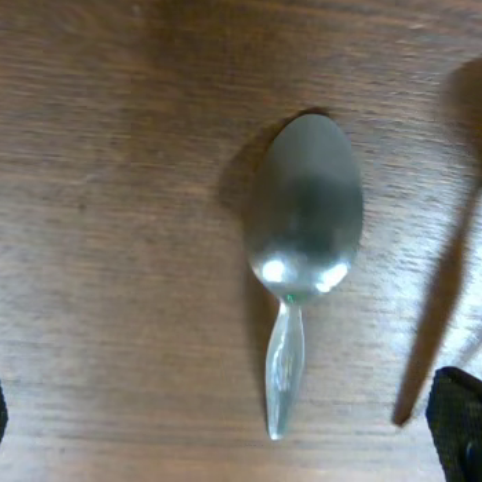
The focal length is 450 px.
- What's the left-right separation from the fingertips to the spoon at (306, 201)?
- Estimate: 2.1 centimeters right.
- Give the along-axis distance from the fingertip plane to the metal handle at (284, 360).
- Around 4.7 centimeters forward.
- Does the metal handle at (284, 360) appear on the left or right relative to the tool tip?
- Right for the metal handle at (284, 360).
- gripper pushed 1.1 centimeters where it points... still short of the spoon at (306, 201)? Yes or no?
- yes
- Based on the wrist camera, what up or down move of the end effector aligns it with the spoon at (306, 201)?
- I'd say 3.4 centimeters up.
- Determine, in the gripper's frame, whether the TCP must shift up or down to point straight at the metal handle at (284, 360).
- You'd move down.
